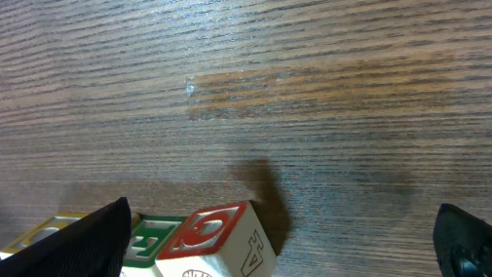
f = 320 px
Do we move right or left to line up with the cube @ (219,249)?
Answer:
left
